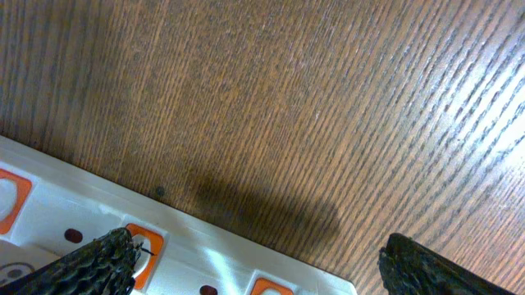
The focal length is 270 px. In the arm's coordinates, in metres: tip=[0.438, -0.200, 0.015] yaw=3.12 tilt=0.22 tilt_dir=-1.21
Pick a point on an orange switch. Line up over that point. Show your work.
Orange switch: at (22, 183)
Where the gripper would land: (264, 212)
Gap right in the picture ≈ -0.089 m
Gap up in the picture ≈ 0.019 m
Picture right, in the arm's axes = (cos(yaw), sin(yaw)) = (cos(3.12), sin(3.12)) = (-1.000, 0.022)
Picture up, in the arm's axes = (-sin(yaw), cos(yaw)) = (-0.022, -1.000)
Move = gap right · picture right + gap up · picture up = -0.089 · (-1.000, 0.022) + 0.019 · (-0.022, -1.000) = (0.089, -0.021) m
Target = tip + move = (0.438, -0.200) + (0.089, -0.021) = (0.527, -0.221) m
Distance to move = √(0.089² + (-0.021)²) = 0.091 m
Lined up before the move (within 0.02 m)? 0.091 ≥ 0.02, so no
